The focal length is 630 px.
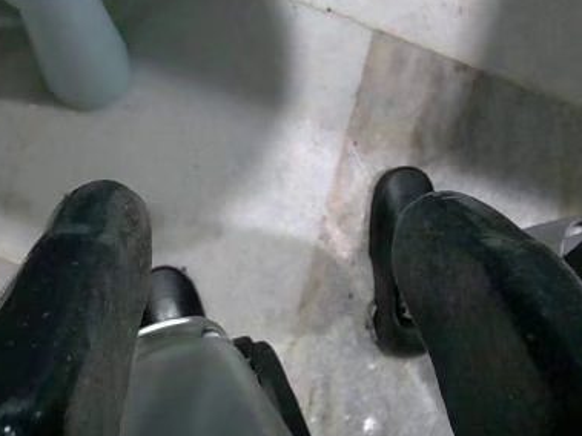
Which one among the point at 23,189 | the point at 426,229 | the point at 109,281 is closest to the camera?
the point at 109,281

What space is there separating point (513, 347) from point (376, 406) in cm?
63.7

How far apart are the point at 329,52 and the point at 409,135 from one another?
0.410ft

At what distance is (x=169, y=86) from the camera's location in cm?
62.7

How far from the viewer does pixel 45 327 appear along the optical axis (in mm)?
60

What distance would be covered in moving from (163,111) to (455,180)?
1.067 feet

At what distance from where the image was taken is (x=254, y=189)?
64.8 cm

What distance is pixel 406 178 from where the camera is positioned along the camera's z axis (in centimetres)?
65.3

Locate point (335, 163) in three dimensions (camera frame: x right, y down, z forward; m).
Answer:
(0.047, -0.058, 0.665)

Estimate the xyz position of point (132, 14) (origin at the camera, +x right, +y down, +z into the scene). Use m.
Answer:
(-0.164, -0.211, 0.617)

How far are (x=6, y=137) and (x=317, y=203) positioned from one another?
1.079 feet

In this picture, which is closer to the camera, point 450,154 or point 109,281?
point 109,281

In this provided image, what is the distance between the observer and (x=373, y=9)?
66.9 centimetres

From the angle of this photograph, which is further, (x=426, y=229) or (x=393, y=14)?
(x=393, y=14)

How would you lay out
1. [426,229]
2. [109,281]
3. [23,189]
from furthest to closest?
1. [23,189]
2. [426,229]
3. [109,281]

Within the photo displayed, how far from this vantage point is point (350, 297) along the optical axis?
0.671m

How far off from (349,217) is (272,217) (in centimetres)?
8.3

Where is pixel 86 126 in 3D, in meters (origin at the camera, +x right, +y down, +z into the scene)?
(-0.210, -0.093, 0.615)

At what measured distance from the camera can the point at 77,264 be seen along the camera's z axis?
0.226 ft

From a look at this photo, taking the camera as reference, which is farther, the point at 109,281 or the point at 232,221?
the point at 232,221

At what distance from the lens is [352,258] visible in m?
0.671

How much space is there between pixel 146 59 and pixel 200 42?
0.059m

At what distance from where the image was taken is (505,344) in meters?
0.072
